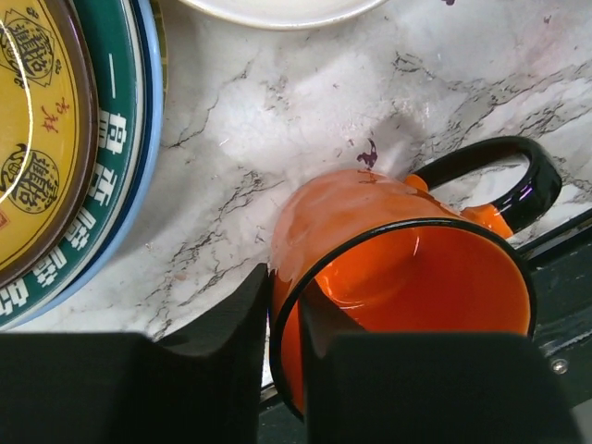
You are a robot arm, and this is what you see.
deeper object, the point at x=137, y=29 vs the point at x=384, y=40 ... The point at x=384, y=40.
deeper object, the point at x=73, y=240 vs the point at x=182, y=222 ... The point at x=182, y=222.
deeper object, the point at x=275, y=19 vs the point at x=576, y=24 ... The point at x=576, y=24.
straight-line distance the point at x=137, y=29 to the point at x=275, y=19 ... 45 millimeters.
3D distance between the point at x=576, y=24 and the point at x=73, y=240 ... 235 millimeters.
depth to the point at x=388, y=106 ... 172 millimeters.
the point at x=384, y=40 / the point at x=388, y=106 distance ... 29 millimeters.
